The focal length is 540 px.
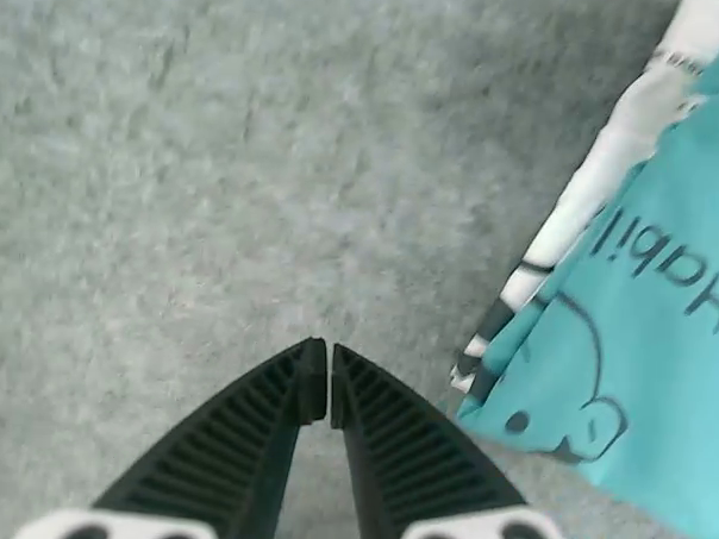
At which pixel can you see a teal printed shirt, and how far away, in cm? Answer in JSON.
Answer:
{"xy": [638, 339], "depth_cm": 19.6}

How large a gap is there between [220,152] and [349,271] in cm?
7.0

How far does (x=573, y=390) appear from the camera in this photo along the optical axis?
20.4 cm

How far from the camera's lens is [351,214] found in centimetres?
21.7

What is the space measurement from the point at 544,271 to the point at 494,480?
138 mm

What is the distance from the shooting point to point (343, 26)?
0.637ft

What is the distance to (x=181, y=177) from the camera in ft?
0.695

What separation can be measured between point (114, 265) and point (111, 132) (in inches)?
2.13

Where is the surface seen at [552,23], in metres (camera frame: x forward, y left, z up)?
(0.193, -0.070, 0.089)

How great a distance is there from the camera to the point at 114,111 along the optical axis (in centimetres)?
20.3

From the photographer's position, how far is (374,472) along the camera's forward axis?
0.301 feet

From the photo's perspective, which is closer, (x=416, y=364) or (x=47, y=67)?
(x=47, y=67)

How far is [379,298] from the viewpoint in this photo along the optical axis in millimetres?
229

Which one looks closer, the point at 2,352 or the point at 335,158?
the point at 335,158

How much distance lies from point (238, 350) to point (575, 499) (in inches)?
7.11

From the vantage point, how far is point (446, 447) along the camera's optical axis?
9.6 centimetres

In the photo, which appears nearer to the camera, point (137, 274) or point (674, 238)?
point (674, 238)

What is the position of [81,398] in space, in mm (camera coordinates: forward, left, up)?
(245, 126, -58)
